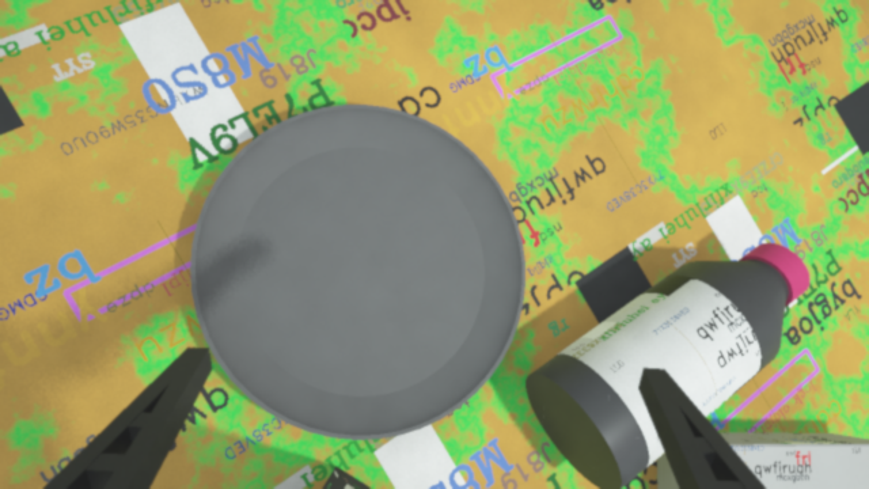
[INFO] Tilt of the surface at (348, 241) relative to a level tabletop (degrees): 0
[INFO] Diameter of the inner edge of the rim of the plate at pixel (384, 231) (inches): 5.5
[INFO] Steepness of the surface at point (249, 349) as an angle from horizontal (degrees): 26
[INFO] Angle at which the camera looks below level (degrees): 72
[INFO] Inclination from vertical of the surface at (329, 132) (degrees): 61
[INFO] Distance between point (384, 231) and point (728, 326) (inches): 5.9
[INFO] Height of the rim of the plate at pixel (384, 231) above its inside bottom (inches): 0.4
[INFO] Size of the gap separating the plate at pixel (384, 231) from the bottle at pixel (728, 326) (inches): 0.5
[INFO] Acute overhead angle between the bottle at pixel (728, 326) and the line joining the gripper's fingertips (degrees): 34
